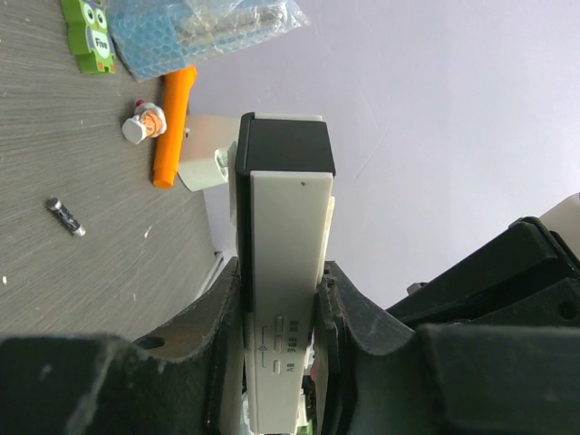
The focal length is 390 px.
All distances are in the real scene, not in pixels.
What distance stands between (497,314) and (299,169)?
14.1 centimetres

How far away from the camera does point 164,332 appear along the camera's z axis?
79 millimetres

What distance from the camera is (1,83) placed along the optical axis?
278 mm

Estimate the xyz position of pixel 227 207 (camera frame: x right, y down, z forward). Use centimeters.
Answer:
(-13.0, -2.2, 82.2)

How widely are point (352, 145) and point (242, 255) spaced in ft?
2.343

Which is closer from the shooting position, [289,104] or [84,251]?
[84,251]

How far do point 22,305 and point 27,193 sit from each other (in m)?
0.083

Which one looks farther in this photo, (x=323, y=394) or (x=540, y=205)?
(x=540, y=205)

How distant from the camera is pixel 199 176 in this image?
25.60 inches

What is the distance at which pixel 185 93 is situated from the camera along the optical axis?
58.8 centimetres

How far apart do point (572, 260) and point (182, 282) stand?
519 mm

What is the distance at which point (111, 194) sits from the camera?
1.369 ft

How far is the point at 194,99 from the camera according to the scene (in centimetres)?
76.7

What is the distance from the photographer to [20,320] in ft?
0.893

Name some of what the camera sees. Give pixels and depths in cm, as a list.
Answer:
- white remote (285,236): 9.8 cm

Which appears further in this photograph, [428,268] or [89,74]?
[428,268]

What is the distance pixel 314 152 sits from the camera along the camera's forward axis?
0.094 m

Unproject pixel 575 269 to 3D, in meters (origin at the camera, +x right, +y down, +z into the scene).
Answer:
(0.130, 0.024, 0.175)
